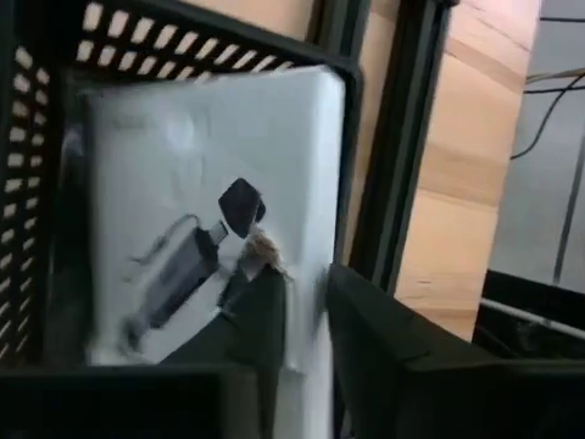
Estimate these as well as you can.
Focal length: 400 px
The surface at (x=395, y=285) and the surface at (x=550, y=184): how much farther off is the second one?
about 1664 mm
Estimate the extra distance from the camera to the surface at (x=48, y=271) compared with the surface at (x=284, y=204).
about 39 mm
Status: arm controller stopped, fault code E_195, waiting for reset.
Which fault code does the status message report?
E_195
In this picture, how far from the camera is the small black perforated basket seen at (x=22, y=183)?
about 120 mm
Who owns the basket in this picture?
I can't tell from the photo who owns it.
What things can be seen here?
A black basket, a white object, dark items, a wooden surface, cables and gripper fingers.
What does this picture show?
It's a blurry close-up of a black perforated basket with a white object and some dark items in it, beside a light wooden surface, with dark gripper fingers at the bottom edge.
